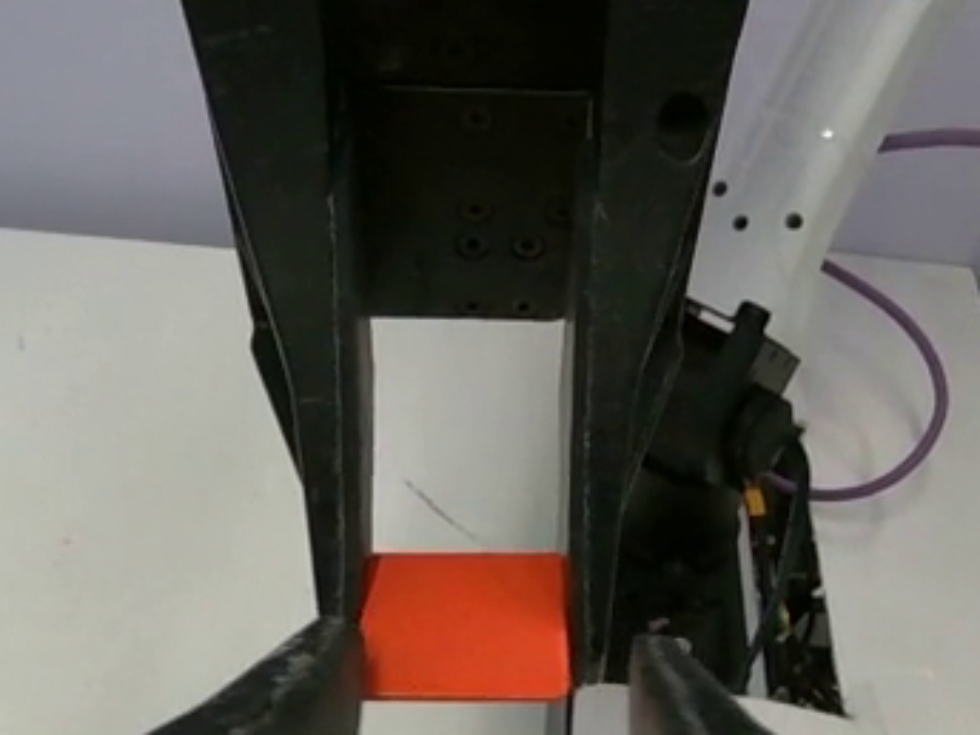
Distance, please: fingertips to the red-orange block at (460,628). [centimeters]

roughly 1.2 cm

